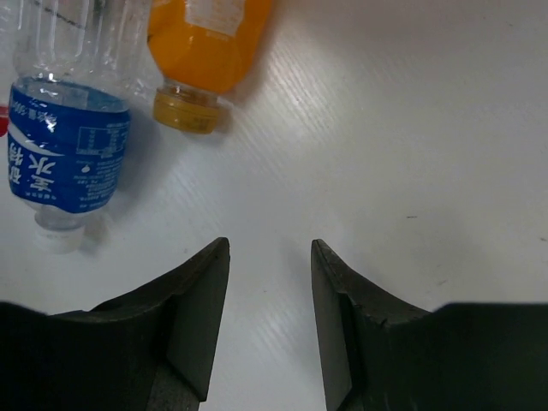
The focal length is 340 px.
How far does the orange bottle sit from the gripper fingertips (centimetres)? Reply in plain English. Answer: Approximately 11.4cm.
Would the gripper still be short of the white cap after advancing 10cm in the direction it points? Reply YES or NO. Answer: NO
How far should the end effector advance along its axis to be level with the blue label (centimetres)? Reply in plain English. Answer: 6.5cm in the pointing direction.
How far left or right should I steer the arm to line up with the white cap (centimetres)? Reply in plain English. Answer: Should be 15.2cm left.
